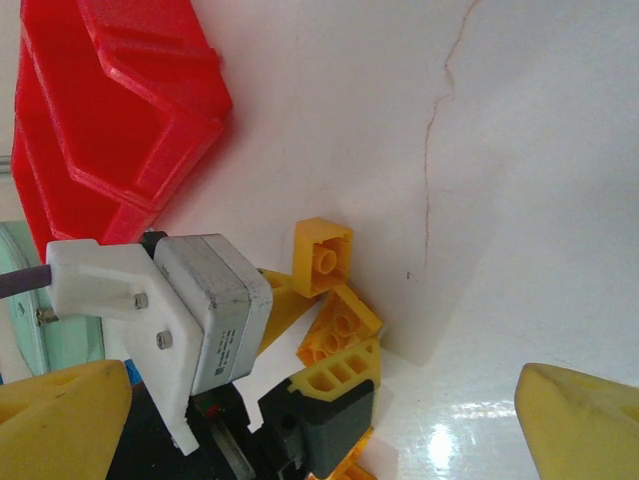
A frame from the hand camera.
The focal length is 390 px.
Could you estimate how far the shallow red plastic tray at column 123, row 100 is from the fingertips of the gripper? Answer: approximately 32.3 cm
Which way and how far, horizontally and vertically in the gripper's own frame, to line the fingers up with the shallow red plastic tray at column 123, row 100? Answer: left by 16.8 cm / up by 3.0 cm
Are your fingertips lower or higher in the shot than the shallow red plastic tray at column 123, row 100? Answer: lower
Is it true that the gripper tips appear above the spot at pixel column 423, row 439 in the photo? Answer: yes
